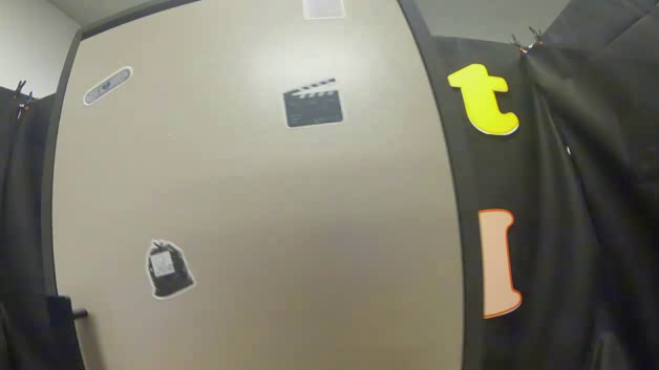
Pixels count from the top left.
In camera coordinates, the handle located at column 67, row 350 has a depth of 19 cm.
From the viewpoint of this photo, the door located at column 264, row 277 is 23 cm away.
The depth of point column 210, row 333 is 22 cm.
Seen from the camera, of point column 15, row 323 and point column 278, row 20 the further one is point column 15, row 323.
